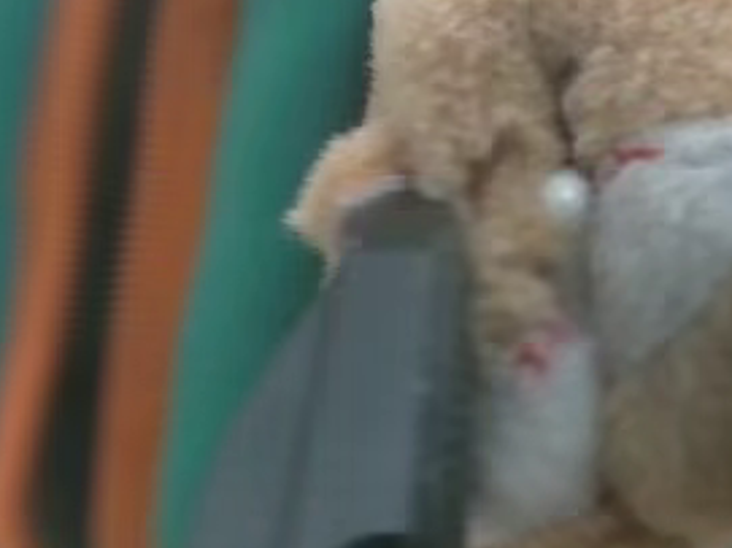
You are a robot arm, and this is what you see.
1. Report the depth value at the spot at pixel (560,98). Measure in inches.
About 3.5 inches
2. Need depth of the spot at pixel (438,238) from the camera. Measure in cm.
About 8.1 centimeters
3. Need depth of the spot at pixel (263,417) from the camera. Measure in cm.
About 6.9 centimeters
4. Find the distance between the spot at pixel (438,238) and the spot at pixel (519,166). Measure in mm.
About 11 millimeters
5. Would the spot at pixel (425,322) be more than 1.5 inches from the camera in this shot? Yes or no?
Yes
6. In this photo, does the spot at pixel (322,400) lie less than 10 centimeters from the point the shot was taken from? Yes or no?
Yes
